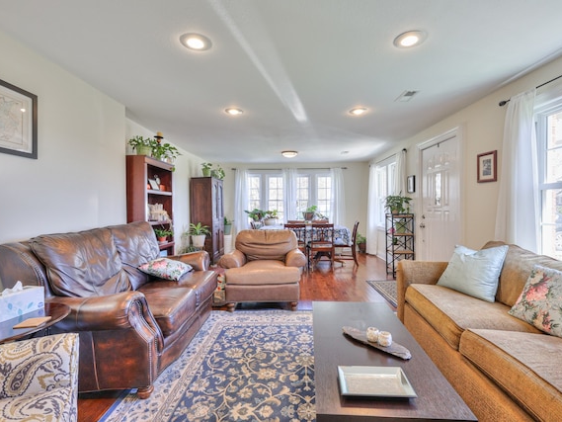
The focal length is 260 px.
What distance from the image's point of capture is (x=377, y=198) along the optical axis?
251 inches

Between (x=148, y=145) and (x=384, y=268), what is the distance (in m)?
4.44

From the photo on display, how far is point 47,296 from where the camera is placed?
1.73 metres

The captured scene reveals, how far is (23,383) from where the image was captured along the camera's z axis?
3.53 ft

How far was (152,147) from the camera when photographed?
346 centimetres

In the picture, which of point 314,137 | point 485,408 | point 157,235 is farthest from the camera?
point 314,137

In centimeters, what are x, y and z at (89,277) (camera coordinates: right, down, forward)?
(-141, 49, 200)

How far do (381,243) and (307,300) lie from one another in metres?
3.38

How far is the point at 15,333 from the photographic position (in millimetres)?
1299

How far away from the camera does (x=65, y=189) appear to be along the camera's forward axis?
2357 millimetres

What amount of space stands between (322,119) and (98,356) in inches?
131

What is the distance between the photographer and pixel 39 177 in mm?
2115

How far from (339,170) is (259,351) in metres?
5.67

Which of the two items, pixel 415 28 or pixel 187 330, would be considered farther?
pixel 187 330

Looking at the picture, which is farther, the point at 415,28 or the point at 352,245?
the point at 352,245

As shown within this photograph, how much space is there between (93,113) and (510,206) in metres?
4.10

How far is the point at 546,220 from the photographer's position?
2.26m

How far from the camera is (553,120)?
2203 mm

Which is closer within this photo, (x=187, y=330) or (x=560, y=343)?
(x=560, y=343)

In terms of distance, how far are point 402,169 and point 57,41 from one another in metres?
4.80

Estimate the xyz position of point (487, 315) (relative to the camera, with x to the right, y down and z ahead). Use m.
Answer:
(1.37, 0.69, 1.69)

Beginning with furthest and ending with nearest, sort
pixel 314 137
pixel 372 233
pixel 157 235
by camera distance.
pixel 372 233
pixel 314 137
pixel 157 235

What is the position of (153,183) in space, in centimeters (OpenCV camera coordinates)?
(-176, -38, 373)
